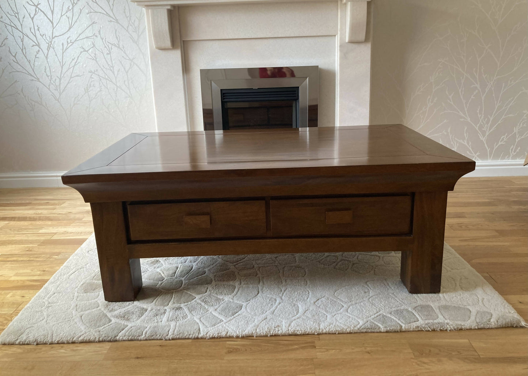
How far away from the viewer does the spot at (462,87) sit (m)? 3.1 m
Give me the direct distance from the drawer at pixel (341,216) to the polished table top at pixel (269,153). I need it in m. 0.3 m
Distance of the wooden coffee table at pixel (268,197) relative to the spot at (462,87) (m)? 1.7 m
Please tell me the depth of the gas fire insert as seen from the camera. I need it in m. 3.1 m
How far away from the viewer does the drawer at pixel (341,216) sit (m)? 1.8 m
